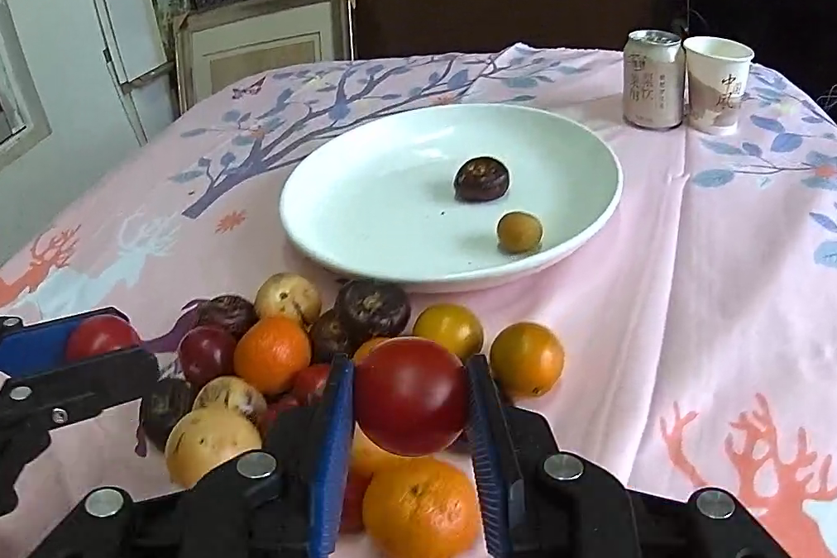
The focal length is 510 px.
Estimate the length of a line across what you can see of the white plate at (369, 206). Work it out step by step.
Physical span ≈ 24.5 cm
Edge pixels: (279, 212), (621, 182)
Span in pixels = √((621 − 279)² + (212 − 182)²) = 343 px
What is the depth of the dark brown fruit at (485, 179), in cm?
38.0
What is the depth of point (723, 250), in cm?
29.5
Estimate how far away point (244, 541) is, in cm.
6.1
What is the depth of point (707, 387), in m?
0.221
